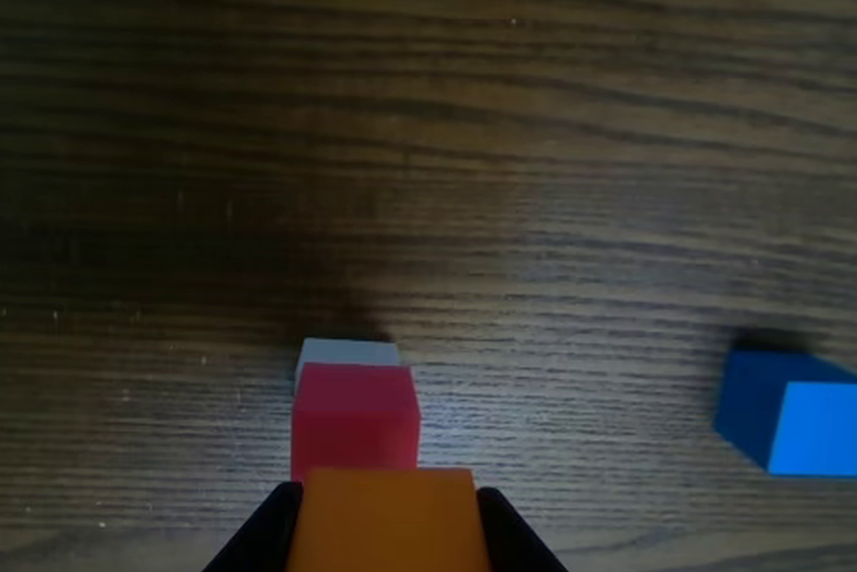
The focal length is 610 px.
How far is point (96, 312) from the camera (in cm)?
16.6
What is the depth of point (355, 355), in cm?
16.0
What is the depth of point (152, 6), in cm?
14.9
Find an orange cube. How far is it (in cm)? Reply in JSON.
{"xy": [385, 559], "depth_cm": 7.7}
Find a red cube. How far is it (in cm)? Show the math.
Position in the image: (355, 417)
Edges: (293, 421), (419, 421)
Span in the image = 419 - 293 = 126 px
Actual span ≈ 2.5 cm
Distance = focal length * actual span / span in the image = 610 * 2.5 / 126 = 12.1 cm
